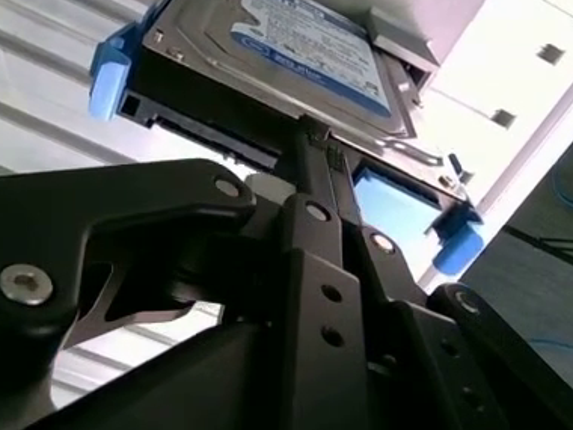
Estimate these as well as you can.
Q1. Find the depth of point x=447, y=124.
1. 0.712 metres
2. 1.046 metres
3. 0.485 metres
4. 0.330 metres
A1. 4. 0.330 metres

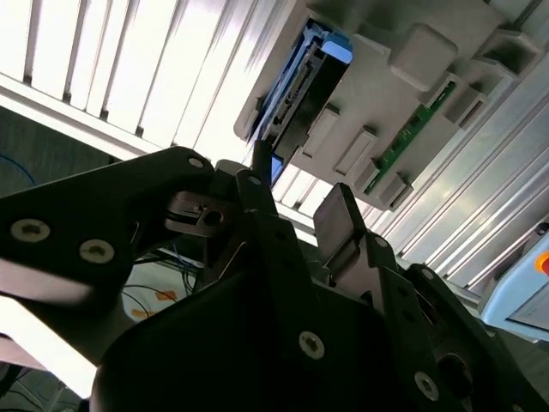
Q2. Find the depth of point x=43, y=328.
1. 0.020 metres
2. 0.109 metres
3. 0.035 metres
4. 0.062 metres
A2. 4. 0.062 metres

